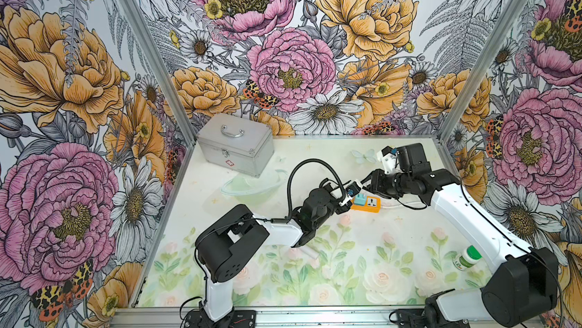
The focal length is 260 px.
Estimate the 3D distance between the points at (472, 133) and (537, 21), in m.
0.421
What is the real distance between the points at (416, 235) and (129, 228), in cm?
95.7
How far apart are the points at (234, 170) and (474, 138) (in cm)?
98.7
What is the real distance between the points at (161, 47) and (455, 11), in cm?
101.1
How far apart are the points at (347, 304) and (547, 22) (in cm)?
98.3
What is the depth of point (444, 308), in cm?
63.5
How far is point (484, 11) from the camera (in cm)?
86.1
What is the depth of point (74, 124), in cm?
64.2
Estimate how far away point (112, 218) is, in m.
0.767
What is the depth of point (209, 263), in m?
0.496
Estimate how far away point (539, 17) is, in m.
0.758
